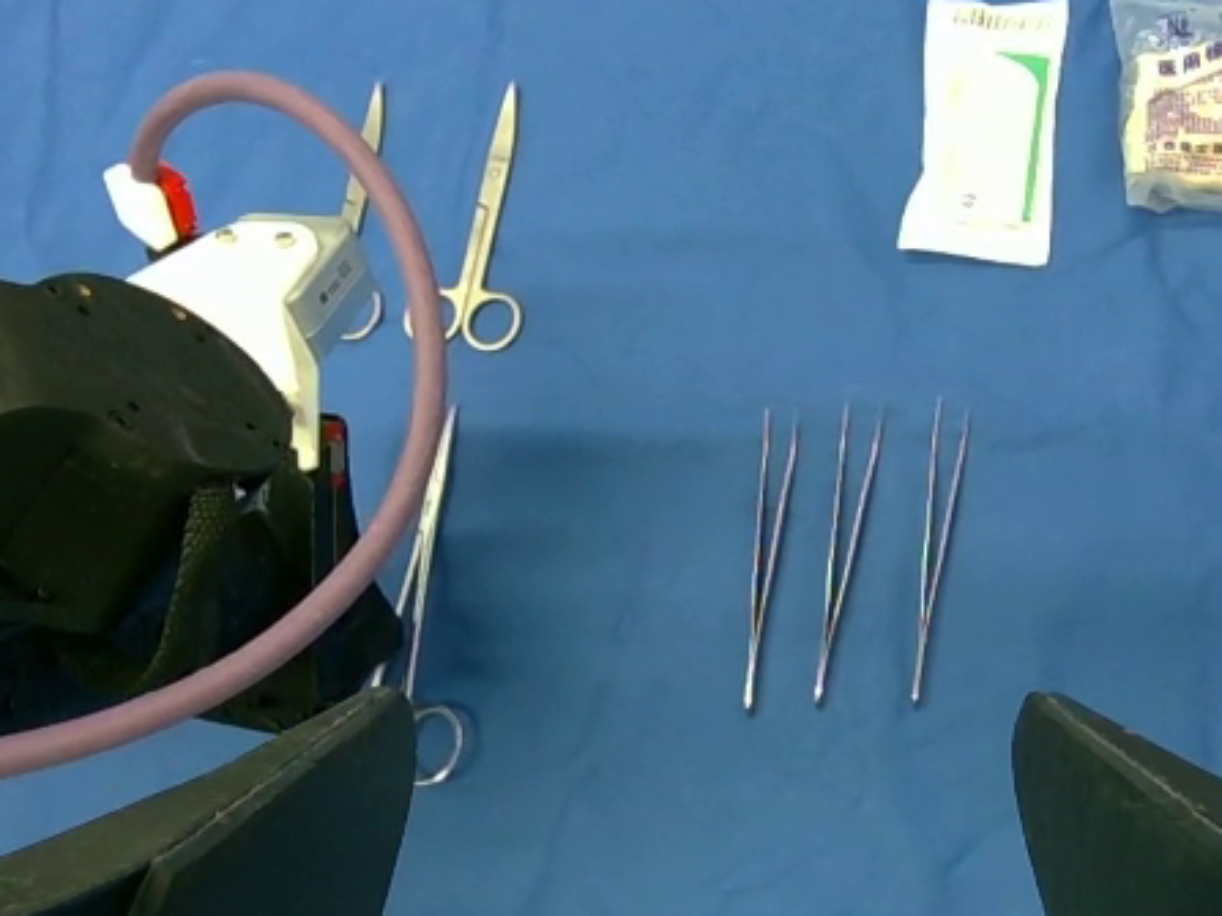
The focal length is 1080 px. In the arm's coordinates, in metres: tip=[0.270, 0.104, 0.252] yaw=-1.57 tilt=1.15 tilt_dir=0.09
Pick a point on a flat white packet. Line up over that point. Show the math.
Flat white packet: pixel (982, 132)
Where the gripper would land: (839, 802)
Offset right in the image ~ 0.069 m
Offset up in the image ~ 0.273 m
Image right, in the arm's axes = (cos(yaw), sin(yaw)) = (cos(-1.57), sin(-1.57)) = (0.001, -1.000)
Image up, in the arm's axes = (-sin(yaw), cos(yaw)) = (1.000, 0.001)
Move = offset right * image right + offset up * image up = 0.069 * (0.001, -1.000) + 0.273 * (1.000, 0.001) = (0.273, -0.069) m
Goal = tip + move = (0.270, 0.104) + (0.273, -0.069) = (0.543, 0.035) m
Length of the move = sqrt(0.273**2 + (-0.069)**2) = 0.282 m
Already lined up (within 0.02 m)? 0.282 >= 0.02, so no
